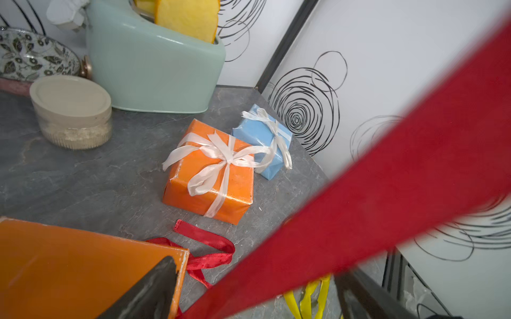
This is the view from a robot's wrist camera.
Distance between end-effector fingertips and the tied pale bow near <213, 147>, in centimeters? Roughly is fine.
23 cm

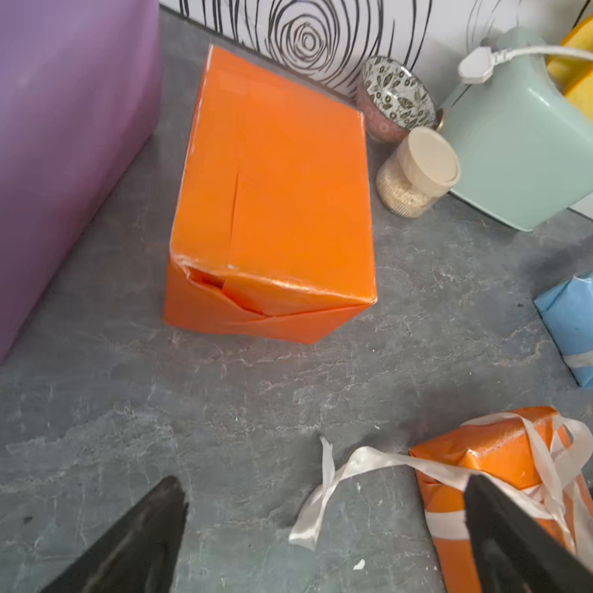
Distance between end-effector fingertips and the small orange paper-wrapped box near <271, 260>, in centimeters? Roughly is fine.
14 cm

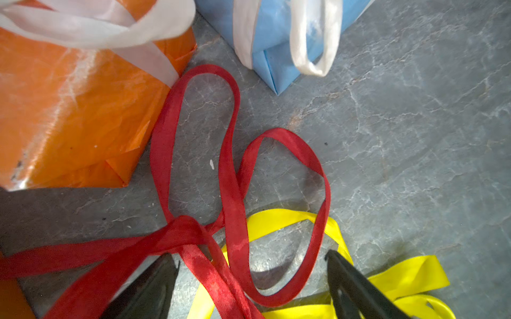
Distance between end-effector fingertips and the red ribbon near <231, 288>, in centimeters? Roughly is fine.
8 cm

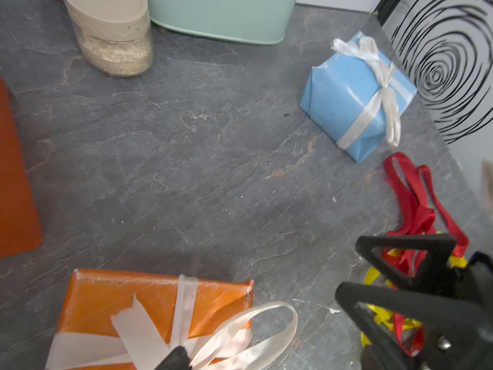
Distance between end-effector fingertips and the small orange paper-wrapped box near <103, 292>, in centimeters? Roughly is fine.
14 cm

